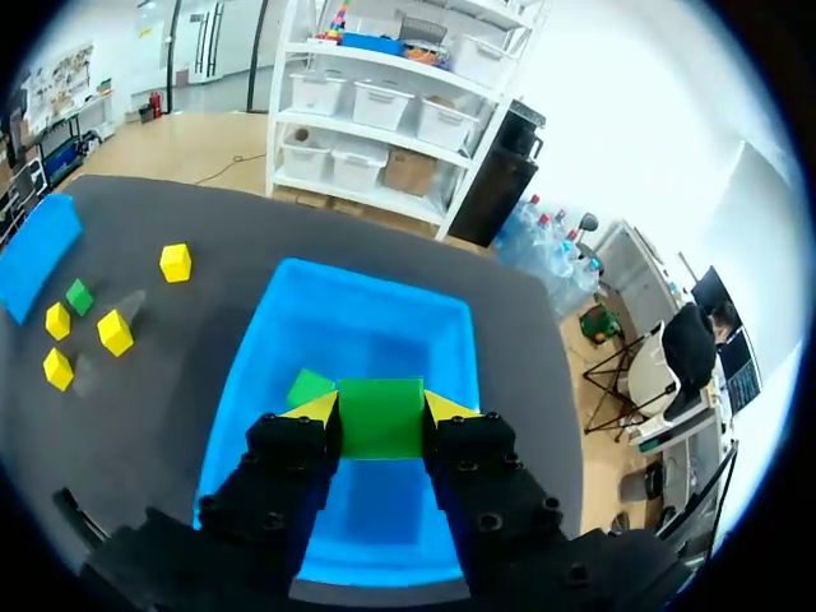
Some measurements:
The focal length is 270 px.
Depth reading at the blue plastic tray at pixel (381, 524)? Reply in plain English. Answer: The blue plastic tray at pixel (381, 524) appears at a camera distance of 16.1 centimeters.
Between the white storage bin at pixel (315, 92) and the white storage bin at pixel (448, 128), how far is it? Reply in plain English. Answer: The 3D distance between the white storage bin at pixel (448, 128) and the white storage bin at pixel (315, 92) comes to 69.6 centimeters.
